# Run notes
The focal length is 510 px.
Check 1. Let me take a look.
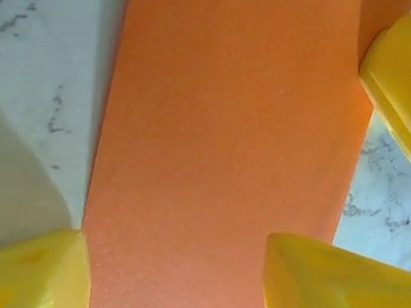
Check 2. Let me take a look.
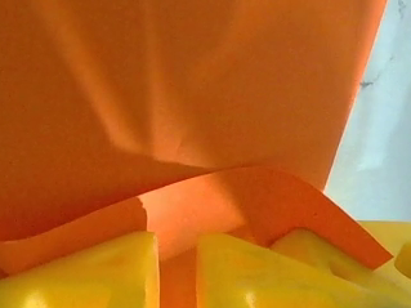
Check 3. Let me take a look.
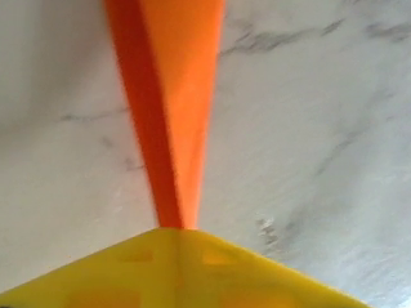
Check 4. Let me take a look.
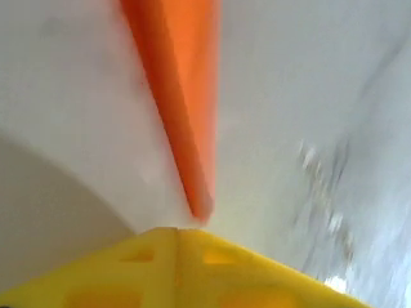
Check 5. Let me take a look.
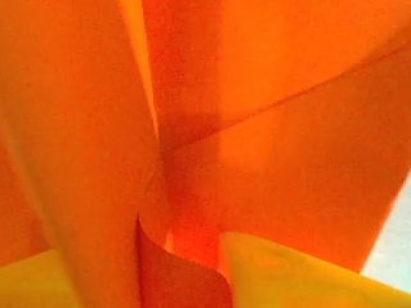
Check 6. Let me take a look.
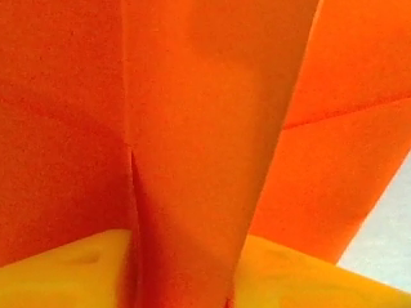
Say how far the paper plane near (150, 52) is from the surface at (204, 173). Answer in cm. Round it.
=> ~2 centimetres
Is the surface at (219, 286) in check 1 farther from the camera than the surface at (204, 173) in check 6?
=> Yes
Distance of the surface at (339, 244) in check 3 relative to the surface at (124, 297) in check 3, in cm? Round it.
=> ~10 centimetres
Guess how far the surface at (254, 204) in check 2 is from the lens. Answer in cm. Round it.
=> ~11 centimetres
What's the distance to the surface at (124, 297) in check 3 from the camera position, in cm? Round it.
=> ~7 centimetres
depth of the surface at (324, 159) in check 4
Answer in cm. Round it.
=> ~11 centimetres
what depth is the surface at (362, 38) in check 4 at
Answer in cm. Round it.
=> ~11 centimetres
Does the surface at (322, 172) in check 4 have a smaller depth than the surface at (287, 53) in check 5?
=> No
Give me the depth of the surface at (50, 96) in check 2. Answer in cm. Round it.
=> ~7 centimetres
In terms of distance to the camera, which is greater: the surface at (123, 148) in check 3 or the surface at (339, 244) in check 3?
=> The surface at (339, 244) in check 3
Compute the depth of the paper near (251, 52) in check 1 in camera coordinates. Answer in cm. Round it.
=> ~10 centimetres
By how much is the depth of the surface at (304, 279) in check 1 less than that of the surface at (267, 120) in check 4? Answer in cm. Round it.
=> 3 centimetres
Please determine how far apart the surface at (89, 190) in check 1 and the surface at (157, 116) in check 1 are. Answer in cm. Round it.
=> ~2 centimetres
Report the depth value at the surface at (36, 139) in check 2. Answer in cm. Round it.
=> ~7 centimetres
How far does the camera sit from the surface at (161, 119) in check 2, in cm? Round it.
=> ~8 centimetres
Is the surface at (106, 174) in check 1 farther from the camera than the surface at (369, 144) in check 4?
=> No
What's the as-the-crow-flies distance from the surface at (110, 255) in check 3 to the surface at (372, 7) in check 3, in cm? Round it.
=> ~10 centimetres
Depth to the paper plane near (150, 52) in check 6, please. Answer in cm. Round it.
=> ~8 centimetres
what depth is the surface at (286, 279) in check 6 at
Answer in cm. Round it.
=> ~7 centimetres
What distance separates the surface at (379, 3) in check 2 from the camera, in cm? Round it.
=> ~12 centimetres
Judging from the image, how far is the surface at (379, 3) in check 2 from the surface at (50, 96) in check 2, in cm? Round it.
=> ~9 centimetres
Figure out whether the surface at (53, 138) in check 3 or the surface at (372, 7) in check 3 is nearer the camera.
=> The surface at (53, 138) in check 3
